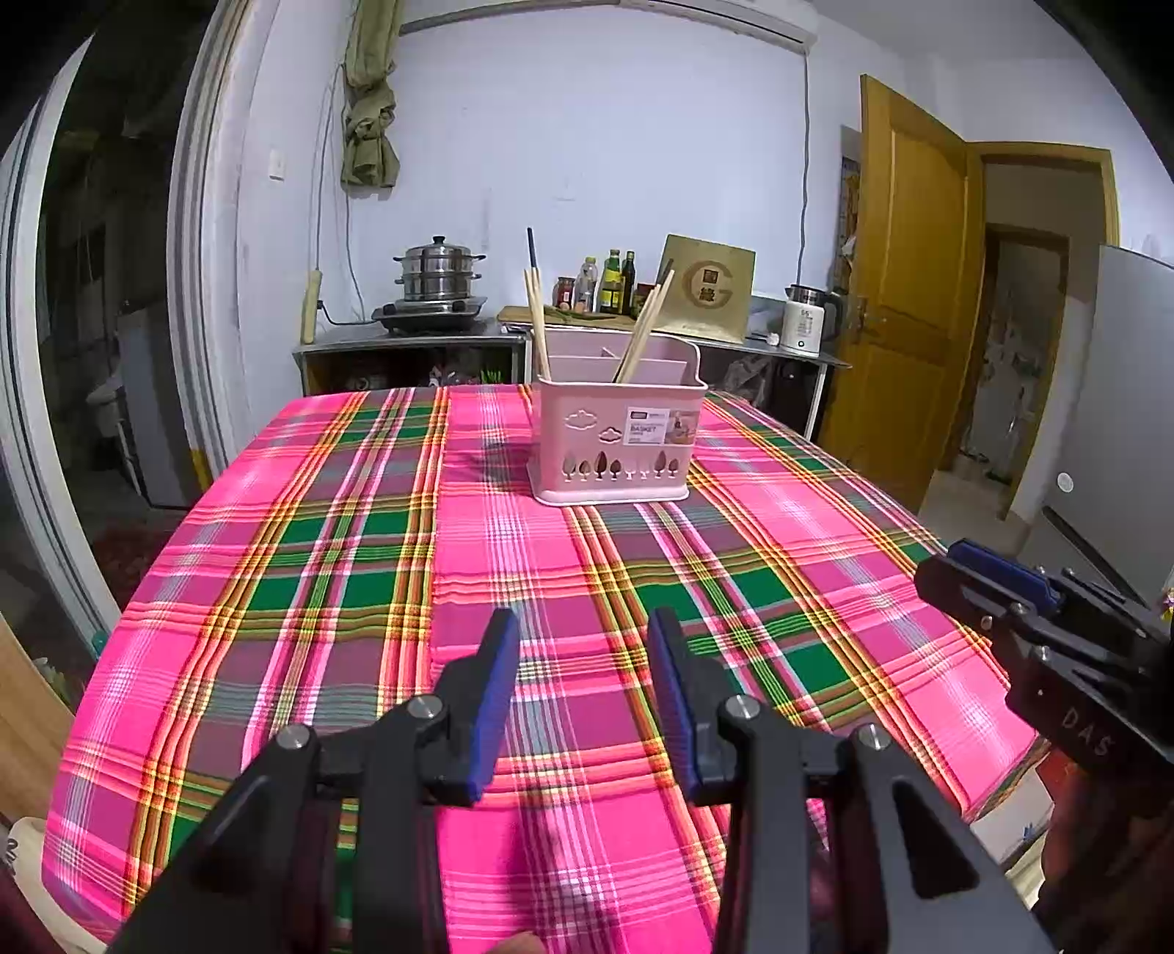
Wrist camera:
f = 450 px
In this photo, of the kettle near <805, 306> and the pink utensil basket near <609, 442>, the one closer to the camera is the pink utensil basket.
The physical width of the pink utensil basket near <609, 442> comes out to 14 cm.
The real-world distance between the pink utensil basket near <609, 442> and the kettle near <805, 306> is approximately 126 cm.
